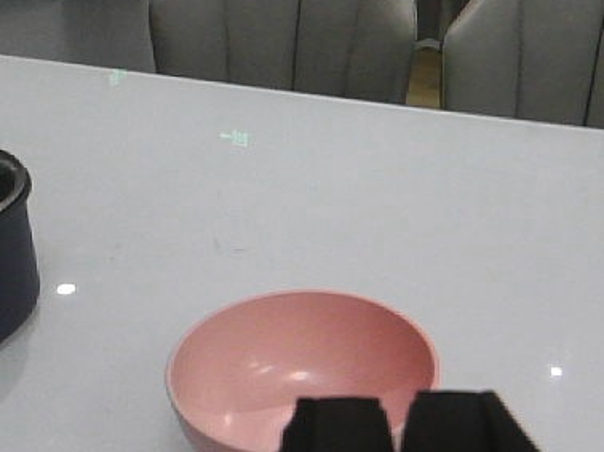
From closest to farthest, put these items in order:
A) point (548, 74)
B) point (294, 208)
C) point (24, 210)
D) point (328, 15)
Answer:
1. point (24, 210)
2. point (294, 208)
3. point (548, 74)
4. point (328, 15)

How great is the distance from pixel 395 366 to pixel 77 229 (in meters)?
0.330

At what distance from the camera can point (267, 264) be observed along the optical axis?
59.5cm

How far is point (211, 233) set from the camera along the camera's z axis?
0.639 m

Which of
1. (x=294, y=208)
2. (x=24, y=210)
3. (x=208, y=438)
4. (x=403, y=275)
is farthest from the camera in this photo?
(x=294, y=208)

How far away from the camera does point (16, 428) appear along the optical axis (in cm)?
43.8

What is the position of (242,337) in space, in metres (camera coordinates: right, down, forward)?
(-0.033, 0.062, 0.438)

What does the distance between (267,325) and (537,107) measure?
96.8cm

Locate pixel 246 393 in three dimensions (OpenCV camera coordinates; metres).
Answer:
(-0.030, 0.091, 0.430)

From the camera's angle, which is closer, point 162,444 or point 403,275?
point 162,444

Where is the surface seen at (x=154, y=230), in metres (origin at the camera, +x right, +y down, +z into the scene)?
(-0.117, 0.004, 0.644)

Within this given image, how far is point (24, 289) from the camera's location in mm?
515

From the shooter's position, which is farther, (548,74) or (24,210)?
(548,74)

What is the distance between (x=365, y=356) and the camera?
43.0 cm

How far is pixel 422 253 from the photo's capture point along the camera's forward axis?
0.610 m

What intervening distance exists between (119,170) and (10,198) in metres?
0.274

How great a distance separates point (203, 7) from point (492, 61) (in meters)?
0.521

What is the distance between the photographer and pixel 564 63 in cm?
125.8

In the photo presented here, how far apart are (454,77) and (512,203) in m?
0.584

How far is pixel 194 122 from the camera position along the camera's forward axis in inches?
34.29

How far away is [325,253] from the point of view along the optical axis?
61.0 centimetres

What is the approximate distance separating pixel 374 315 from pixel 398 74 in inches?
36.09

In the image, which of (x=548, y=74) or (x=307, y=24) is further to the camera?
(x=307, y=24)
